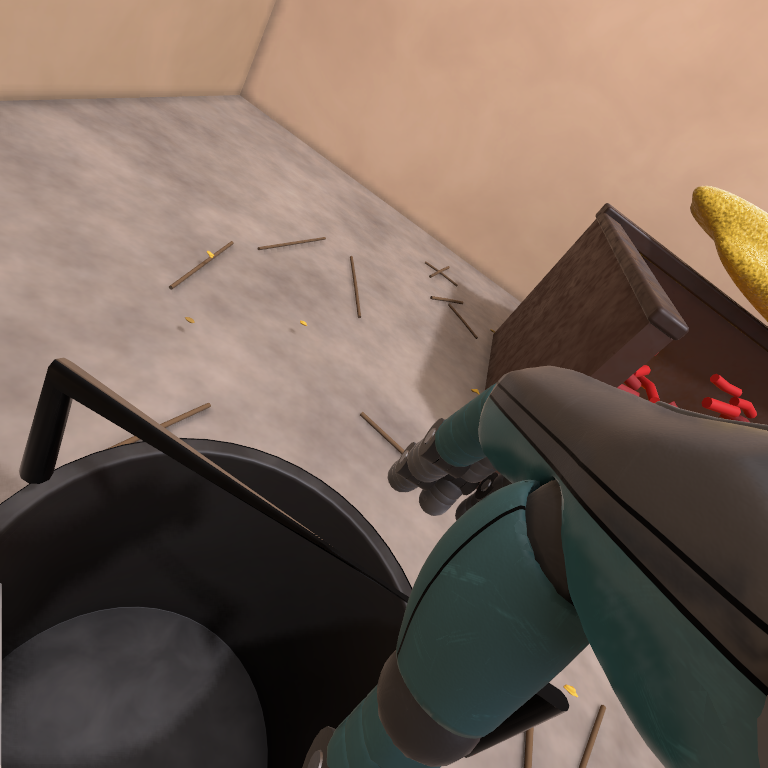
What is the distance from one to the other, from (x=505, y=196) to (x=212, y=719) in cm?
194.3

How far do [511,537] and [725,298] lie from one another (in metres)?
1.719

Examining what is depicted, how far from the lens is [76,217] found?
0.998 metres

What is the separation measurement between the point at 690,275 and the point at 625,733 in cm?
119.1

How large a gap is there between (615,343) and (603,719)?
2.079 ft

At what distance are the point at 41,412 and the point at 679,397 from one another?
1.814m

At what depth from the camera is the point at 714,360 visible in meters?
1.579

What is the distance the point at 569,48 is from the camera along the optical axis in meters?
1.728

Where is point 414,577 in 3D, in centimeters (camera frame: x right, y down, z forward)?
(5.0, 31.8, 83.7)

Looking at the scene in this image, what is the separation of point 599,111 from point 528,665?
2117mm

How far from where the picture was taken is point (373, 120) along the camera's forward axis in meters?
1.986

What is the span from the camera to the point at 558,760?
2.453 ft

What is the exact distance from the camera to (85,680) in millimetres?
509

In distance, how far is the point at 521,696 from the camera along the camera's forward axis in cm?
8.8

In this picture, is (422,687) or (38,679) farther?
(38,679)

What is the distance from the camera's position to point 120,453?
37.2 cm

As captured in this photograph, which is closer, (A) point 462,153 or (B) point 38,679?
(B) point 38,679

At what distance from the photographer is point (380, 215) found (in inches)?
77.99

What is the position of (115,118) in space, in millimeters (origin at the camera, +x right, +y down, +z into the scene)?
(-718, -710, 1361)

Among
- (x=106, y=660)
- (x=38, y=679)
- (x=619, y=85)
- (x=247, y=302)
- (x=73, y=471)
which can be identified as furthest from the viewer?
(x=619, y=85)

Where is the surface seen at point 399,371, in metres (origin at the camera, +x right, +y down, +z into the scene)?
(0.038, -0.031, 1.258)

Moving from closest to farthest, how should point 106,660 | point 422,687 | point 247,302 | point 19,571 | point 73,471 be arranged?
1. point 422,687
2. point 73,471
3. point 19,571
4. point 106,660
5. point 247,302

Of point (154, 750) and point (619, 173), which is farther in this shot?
point (619, 173)
